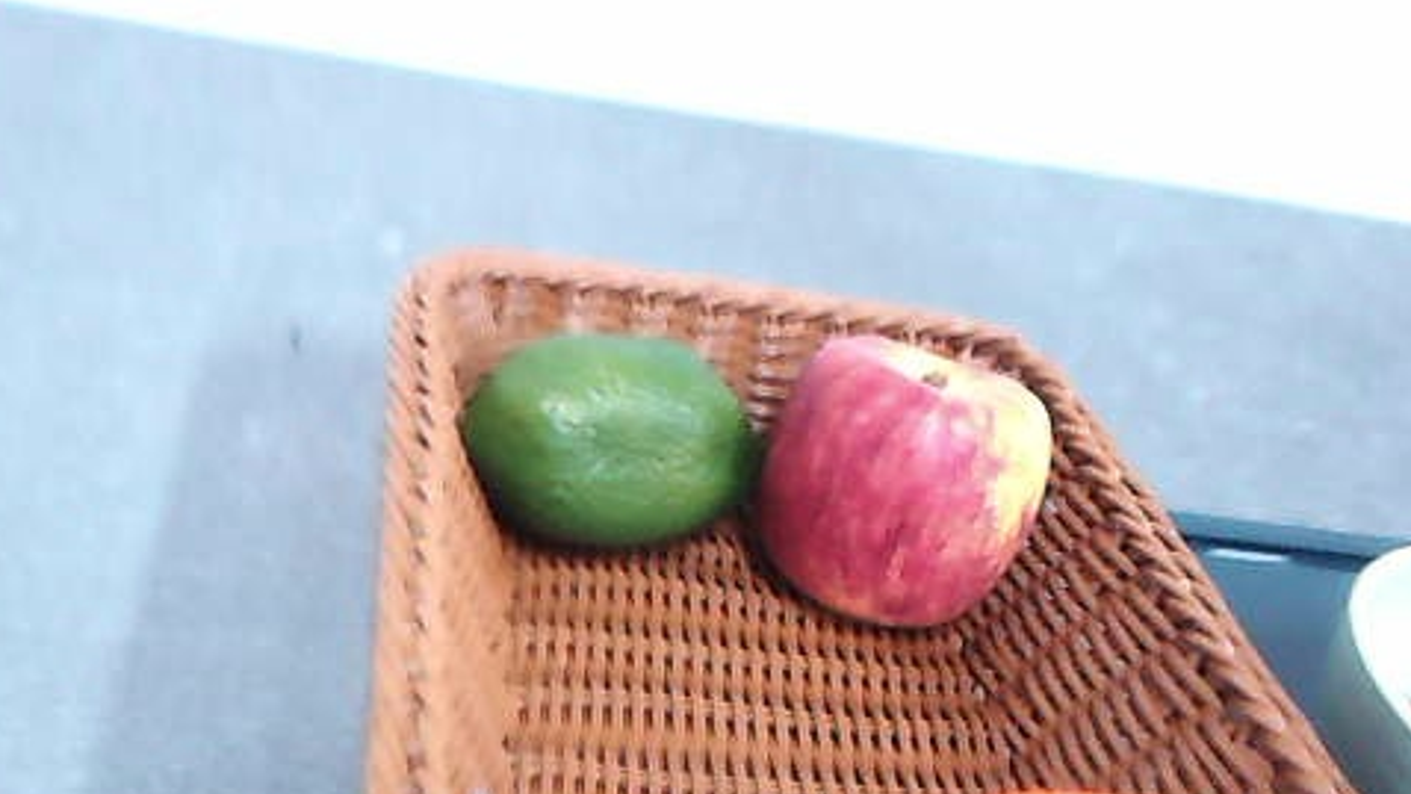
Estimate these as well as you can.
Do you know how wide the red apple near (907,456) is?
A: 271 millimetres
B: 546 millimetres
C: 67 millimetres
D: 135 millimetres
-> C
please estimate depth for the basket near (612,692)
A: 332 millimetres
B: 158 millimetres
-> A
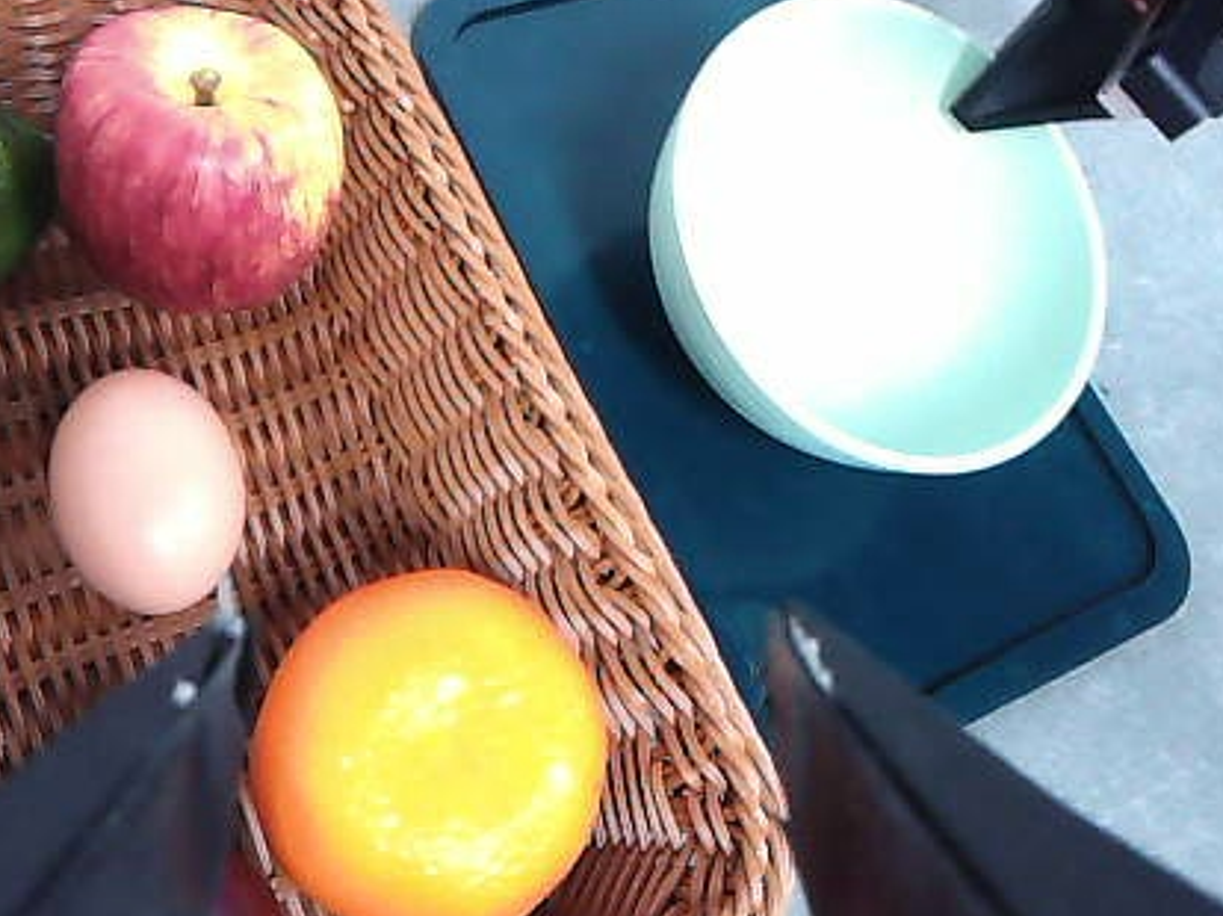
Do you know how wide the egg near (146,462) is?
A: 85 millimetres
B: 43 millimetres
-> B
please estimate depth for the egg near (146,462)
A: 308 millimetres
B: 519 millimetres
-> A
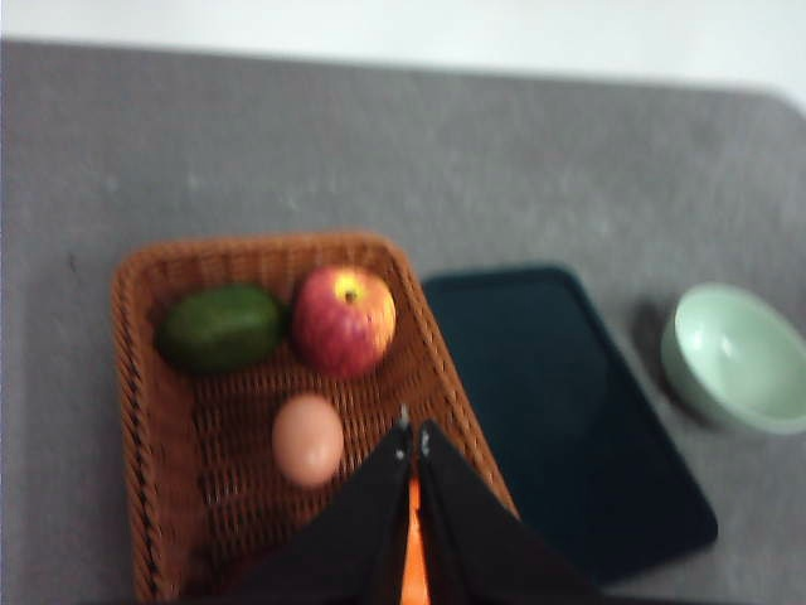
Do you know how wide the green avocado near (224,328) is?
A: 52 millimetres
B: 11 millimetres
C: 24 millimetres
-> A
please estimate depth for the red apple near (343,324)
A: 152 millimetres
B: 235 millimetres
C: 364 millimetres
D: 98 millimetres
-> C
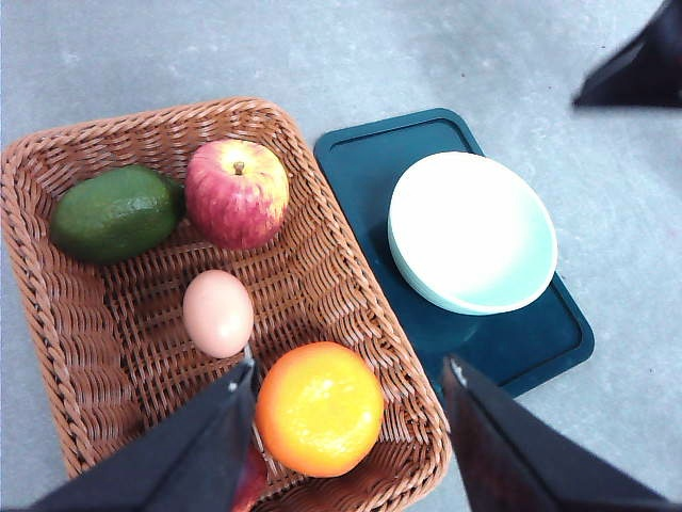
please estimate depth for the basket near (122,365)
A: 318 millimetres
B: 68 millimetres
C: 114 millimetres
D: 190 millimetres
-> A
